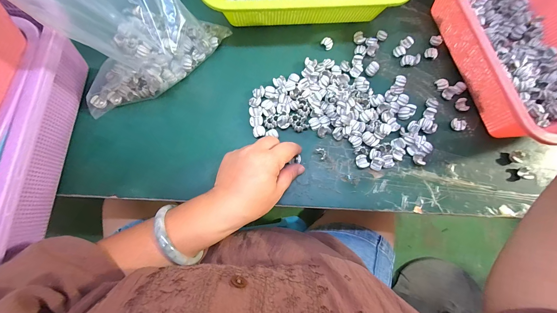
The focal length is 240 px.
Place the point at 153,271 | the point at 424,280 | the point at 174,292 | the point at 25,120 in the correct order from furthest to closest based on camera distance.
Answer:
the point at 424,280, the point at 25,120, the point at 153,271, the point at 174,292

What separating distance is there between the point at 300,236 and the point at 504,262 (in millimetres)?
212

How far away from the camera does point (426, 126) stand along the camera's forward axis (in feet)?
1.03

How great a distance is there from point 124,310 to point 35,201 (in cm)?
19.3

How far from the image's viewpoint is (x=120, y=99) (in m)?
0.32

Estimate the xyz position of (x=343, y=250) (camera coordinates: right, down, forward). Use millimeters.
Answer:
(104, 151, 381)

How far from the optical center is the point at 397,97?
0.32 meters

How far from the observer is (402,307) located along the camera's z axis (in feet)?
0.62

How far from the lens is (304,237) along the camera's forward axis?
1.050 feet

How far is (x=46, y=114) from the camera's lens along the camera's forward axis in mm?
242

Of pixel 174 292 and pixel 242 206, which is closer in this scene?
pixel 174 292

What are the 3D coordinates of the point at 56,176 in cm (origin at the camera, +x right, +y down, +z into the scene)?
(-27.0, 2.4, 28.9)

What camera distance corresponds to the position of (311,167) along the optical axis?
31.0 centimetres

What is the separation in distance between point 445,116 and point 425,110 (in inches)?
1.25

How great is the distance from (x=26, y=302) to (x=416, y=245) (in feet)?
3.68

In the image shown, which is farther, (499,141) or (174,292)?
(499,141)

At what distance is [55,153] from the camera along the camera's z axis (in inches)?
11.00

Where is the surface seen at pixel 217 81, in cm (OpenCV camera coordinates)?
(-8.6, -10.7, 33.6)

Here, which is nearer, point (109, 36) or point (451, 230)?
point (109, 36)

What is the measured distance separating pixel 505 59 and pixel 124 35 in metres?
0.52

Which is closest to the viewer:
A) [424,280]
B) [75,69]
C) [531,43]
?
[75,69]

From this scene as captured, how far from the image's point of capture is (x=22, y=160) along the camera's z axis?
222 mm

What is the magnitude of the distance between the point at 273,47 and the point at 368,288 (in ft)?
1.06
